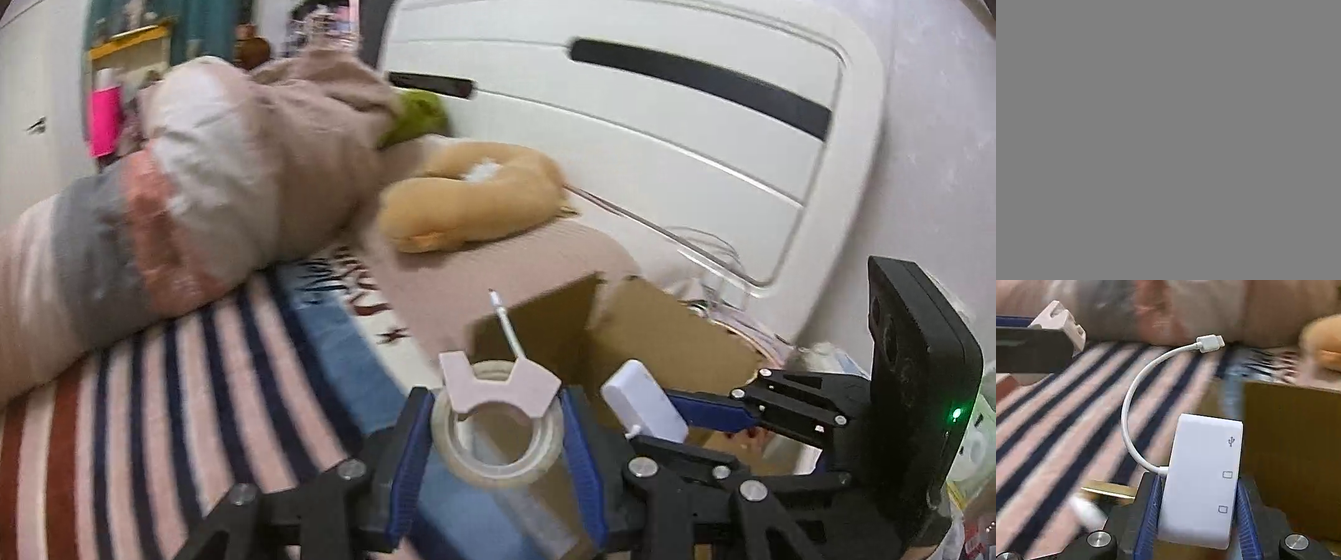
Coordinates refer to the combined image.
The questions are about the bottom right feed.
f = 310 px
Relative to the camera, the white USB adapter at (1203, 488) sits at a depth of 4.3 in.
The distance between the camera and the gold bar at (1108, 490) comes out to 14.1 in.
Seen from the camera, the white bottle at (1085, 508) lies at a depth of 13.0 in.
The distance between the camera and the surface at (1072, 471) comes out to 15.9 in.
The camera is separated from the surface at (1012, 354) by 4.0 in.
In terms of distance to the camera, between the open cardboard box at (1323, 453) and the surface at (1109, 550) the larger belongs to the open cardboard box at (1323, 453).
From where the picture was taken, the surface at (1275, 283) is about 21.3 in away.
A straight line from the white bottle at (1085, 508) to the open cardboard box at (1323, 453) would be 9.9 in long.
